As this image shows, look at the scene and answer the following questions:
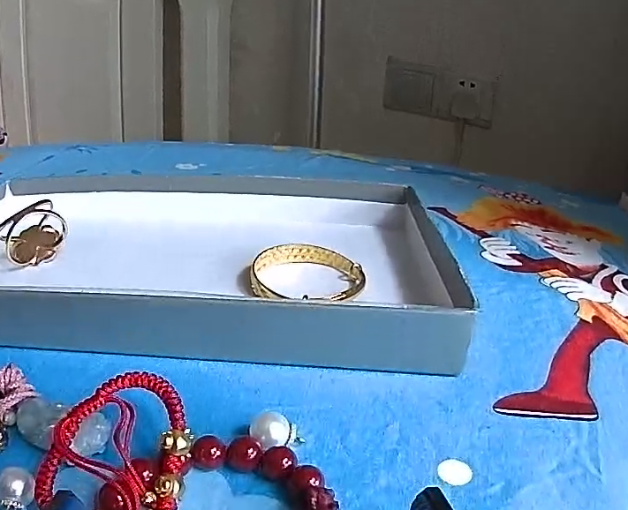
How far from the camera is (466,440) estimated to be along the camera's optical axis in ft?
0.623

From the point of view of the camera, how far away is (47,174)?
0.470 metres

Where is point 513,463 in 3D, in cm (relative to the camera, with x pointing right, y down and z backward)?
(7.5, 7.2, -18.0)

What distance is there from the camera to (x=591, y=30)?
73.1cm

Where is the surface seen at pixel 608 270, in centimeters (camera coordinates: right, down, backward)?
(22.1, 0.2, -36.9)

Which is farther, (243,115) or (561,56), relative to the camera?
(243,115)

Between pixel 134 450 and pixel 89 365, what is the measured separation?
0.059 meters

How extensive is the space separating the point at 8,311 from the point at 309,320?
13.0 cm

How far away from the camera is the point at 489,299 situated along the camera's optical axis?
0.980 feet

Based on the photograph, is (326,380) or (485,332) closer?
(326,380)

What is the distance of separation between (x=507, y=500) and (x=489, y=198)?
14.39 inches

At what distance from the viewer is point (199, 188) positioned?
1.200 ft

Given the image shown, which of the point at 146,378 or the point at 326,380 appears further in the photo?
the point at 326,380

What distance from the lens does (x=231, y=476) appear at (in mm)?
164

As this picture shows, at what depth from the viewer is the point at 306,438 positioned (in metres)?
0.185

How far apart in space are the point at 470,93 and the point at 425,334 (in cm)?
71.0

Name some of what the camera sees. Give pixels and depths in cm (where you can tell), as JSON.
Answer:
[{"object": "gold bangle", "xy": [307, 275]}, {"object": "red cord bracelet", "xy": [122, 425]}, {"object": "gold ring", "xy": [34, 240]}, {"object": "grey shallow tray", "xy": [157, 333], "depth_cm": 21.5}]

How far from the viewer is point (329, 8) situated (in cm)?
83.6
